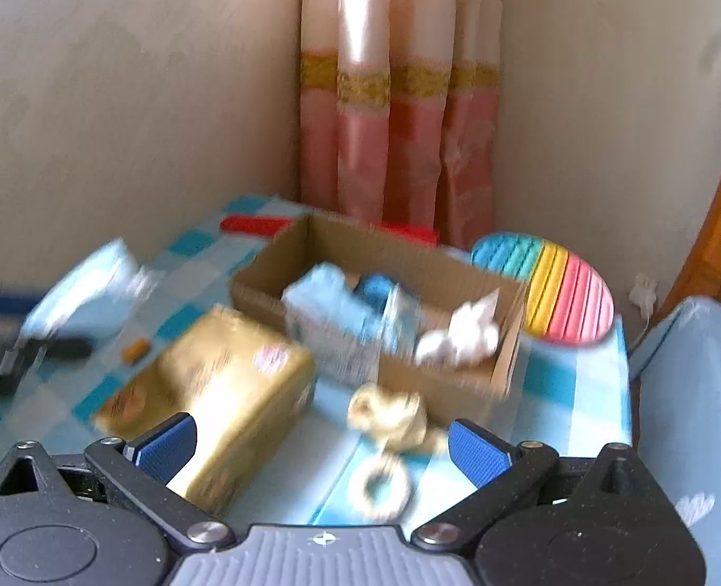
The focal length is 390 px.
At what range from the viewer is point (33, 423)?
0.24 metres

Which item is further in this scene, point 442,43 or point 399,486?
point 442,43

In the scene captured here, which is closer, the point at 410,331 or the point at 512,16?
the point at 410,331

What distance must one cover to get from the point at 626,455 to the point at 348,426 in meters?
0.23

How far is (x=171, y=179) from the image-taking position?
42.7 centimetres

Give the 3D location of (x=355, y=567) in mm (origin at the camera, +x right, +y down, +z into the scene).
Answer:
(0, 39, 46)

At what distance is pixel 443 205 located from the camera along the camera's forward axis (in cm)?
75.9

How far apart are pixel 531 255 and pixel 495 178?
64.3 centimetres

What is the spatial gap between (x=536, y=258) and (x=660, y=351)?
65.6 centimetres

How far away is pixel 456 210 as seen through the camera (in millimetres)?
769

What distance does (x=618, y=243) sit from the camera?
0.95 meters

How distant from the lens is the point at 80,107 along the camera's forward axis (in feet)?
0.90

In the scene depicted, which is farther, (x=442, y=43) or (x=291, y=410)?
(x=442, y=43)

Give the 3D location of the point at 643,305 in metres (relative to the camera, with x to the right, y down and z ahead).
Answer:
(0.854, 0.016, 0.948)

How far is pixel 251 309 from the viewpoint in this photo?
0.29 meters

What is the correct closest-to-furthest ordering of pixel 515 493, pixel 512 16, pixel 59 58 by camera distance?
pixel 515 493 < pixel 59 58 < pixel 512 16

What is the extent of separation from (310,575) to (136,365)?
324mm

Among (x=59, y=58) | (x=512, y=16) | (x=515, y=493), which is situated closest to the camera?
(x=515, y=493)

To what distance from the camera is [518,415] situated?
30.0cm

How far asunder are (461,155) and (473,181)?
0.574ft

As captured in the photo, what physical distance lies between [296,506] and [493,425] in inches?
6.57

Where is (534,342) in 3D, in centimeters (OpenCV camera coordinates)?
(18.0, 4.7, 37.3)

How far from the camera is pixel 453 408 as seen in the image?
0.26 meters
